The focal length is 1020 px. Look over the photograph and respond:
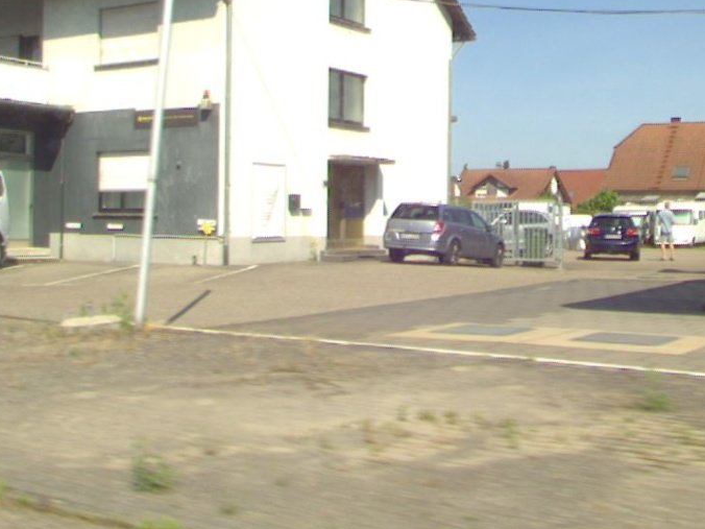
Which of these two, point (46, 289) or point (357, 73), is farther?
point (357, 73)

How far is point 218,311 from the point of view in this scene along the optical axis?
1331 cm

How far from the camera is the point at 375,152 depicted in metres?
26.9

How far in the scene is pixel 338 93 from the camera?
85.2 feet

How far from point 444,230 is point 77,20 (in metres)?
10.2

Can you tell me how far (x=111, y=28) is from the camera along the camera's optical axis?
79.6 feet

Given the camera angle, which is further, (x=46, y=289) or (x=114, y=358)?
(x=46, y=289)

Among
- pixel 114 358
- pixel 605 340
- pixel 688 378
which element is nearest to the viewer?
pixel 688 378

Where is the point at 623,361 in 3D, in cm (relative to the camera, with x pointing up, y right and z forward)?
(-78, 230, 864)

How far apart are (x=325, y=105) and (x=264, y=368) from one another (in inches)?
700

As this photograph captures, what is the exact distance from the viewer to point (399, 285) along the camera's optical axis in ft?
58.0

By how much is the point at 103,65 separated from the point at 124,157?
220 centimetres

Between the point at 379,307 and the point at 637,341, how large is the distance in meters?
4.93

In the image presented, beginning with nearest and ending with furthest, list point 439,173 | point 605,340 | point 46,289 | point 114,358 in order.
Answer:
point 114,358
point 605,340
point 46,289
point 439,173

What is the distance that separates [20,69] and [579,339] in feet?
60.9

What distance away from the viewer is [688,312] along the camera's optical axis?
13.3 m

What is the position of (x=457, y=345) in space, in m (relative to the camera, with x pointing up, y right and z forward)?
(-0.73, 0.99, 9.70)

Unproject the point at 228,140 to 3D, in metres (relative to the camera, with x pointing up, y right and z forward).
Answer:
(2.61, -2.66, 22.25)

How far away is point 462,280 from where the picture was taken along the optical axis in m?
19.2

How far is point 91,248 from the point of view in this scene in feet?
81.2

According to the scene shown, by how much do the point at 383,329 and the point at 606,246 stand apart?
22.2 m

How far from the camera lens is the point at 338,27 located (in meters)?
25.6

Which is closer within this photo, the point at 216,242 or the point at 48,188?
the point at 216,242
